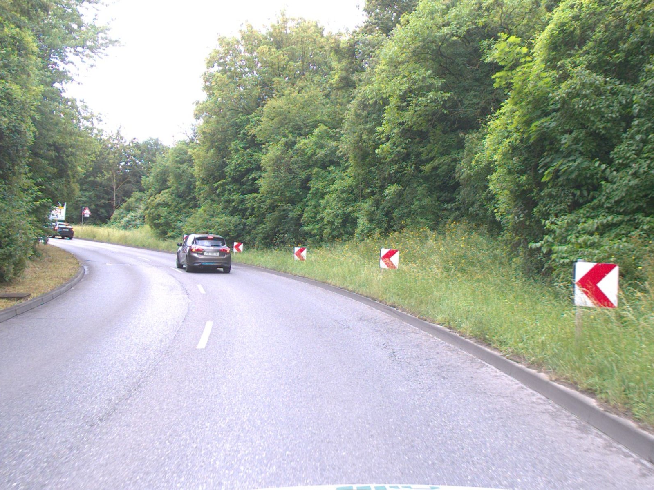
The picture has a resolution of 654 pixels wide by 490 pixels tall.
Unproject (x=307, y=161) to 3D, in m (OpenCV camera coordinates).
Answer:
(-0.97, -3.99, 33.16)

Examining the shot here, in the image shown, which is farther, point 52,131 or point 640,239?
point 52,131

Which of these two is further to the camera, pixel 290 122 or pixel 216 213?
pixel 216 213

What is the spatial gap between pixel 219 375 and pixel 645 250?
651 cm

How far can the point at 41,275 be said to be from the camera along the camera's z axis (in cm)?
2079

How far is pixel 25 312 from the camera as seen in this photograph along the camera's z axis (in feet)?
43.2

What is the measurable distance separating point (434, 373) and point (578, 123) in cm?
680

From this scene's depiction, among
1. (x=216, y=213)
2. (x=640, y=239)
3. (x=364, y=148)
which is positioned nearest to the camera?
(x=640, y=239)

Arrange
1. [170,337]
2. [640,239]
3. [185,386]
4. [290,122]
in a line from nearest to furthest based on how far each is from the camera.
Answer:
[185,386] < [640,239] < [170,337] < [290,122]

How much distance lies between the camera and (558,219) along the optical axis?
12.1 metres

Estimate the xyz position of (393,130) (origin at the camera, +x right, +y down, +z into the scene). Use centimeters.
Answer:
(245, -409, 2448)

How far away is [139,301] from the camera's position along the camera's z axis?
15836mm

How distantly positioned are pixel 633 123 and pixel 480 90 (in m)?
9.62

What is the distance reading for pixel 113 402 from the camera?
636 cm

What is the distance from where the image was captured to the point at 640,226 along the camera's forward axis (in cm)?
1105

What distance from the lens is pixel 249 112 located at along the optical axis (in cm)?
4988

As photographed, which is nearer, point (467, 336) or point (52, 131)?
point (467, 336)

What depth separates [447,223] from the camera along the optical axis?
72.7 ft

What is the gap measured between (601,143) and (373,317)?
5581 mm

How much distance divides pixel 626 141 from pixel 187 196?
4642cm

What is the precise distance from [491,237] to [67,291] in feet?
36.4

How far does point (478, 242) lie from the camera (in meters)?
16.7

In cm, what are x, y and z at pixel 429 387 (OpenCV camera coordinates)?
(110, 145, 702)
